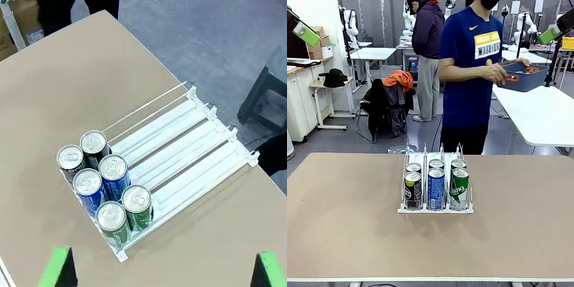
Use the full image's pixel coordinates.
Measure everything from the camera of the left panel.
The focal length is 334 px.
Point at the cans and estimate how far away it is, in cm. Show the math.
Location: (105, 186)
Edges: (103, 180), (128, 174)
Size in the image = √((128 - 103)² + (180 - 174)²) = 26 px
Real size ≈ 4.6 cm
Distance from the camera = focal length · real size / size in the image = 334 · 4.6 / 26 = 59.1 cm
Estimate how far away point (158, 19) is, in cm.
219.9
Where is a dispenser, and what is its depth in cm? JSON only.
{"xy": [182, 152], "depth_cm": 75.8}
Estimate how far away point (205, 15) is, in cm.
222.6
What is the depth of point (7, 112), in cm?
81.6
